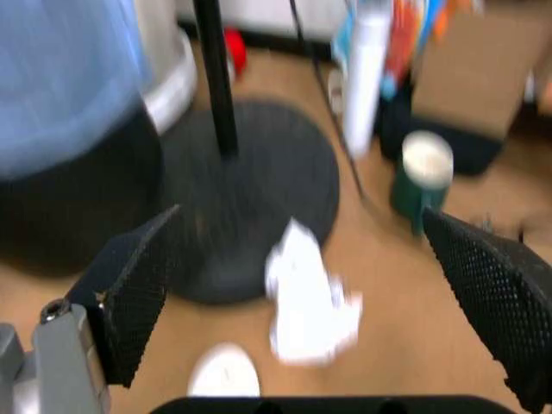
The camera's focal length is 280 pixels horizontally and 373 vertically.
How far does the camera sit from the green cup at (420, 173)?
~17.8 in
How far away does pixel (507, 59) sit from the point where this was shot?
~15.9 in
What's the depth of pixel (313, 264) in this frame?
~15.1 in
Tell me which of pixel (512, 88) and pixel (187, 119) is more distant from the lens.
pixel (187, 119)
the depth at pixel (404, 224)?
~20.0 in
